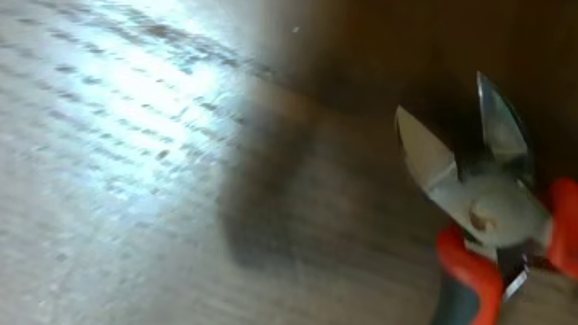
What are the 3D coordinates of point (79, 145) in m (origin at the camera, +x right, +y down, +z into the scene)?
(-0.039, -0.003, 0.103)

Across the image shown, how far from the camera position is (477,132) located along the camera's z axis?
0.08 m

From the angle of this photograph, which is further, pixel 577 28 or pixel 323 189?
pixel 323 189

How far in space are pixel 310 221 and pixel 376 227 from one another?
13mm

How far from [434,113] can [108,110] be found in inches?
2.26

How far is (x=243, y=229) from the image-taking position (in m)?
0.11

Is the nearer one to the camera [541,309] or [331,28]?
[331,28]

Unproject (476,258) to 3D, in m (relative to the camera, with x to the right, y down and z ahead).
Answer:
(0.033, 0.017, 0.088)

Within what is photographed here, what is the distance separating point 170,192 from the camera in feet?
0.34

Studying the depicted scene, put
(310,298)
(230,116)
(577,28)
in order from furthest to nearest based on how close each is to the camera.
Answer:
(310,298) > (230,116) > (577,28)

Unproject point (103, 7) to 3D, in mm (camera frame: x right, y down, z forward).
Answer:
(-29, -25, 87)

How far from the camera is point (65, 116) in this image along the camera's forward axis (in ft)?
0.33

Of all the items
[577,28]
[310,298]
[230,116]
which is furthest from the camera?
[310,298]

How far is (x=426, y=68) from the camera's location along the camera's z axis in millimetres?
80

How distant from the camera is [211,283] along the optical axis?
0.12 metres

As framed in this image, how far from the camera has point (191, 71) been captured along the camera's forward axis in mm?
89

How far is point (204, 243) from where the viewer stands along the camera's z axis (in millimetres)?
110

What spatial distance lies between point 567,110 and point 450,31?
2.3 cm

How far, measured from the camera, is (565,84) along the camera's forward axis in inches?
2.99

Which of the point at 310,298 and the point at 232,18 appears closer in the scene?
the point at 232,18

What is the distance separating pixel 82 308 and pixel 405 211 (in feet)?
0.28

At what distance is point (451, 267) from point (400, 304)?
2.2 cm
